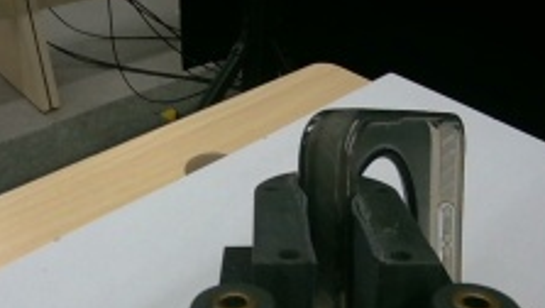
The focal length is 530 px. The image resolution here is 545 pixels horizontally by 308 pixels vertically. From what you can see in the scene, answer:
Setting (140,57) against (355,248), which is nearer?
(355,248)

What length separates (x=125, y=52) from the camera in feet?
6.78

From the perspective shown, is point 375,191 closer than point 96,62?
Yes

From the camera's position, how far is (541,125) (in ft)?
3.28

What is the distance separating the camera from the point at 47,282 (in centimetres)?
33.6

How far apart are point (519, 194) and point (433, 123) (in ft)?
1.17

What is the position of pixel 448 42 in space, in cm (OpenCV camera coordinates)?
(36.1, -22.7, 109.7)

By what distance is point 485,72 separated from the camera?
1054mm

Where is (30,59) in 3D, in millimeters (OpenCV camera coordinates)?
(-729, -282, 1623)

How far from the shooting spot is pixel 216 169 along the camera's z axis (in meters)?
0.44

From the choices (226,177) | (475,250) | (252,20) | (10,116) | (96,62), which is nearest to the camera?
(475,250)

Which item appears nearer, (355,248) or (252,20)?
(355,248)

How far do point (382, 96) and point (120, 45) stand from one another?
1.76m

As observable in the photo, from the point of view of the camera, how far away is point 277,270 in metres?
0.08

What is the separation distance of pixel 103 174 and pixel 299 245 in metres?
0.41

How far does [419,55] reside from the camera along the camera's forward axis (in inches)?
45.93

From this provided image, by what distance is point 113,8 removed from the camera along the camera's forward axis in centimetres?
220.0

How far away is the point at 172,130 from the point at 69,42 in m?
1.77

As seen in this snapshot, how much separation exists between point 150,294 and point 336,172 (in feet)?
0.84

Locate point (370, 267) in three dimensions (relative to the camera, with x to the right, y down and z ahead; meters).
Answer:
(0.015, 0.018, 0.082)

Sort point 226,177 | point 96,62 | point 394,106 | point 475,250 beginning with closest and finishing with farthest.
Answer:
1. point 475,250
2. point 226,177
3. point 394,106
4. point 96,62

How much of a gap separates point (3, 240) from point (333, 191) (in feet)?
1.17

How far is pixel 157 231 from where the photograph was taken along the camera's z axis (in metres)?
0.38
